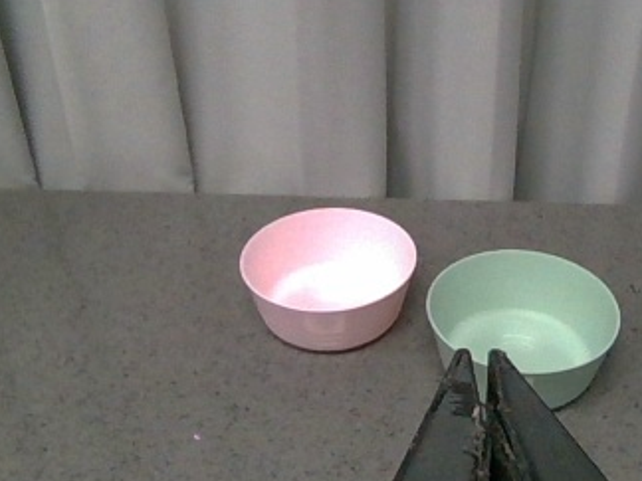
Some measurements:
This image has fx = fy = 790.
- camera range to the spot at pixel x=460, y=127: 25.8 in
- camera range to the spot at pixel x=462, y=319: 20.8 in
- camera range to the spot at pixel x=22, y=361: 21.3 in
